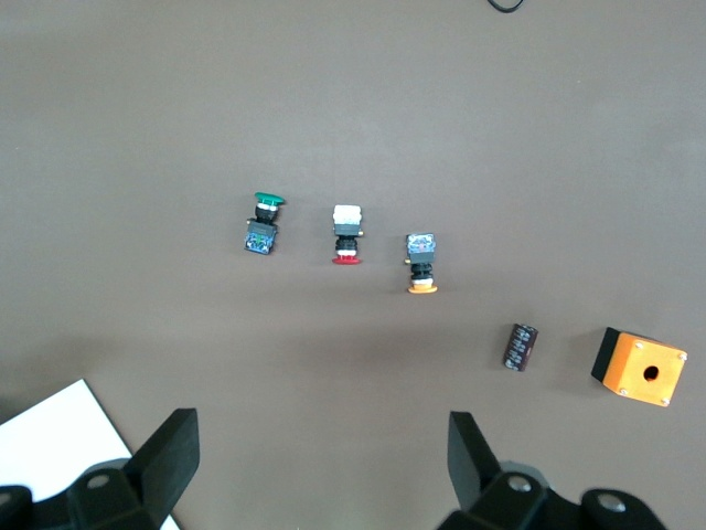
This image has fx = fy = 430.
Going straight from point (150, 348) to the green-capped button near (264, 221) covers 0.254 meters.
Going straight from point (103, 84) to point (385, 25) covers 0.384 meters.
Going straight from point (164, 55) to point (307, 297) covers 0.374 meters.
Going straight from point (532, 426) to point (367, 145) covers 0.472 meters.
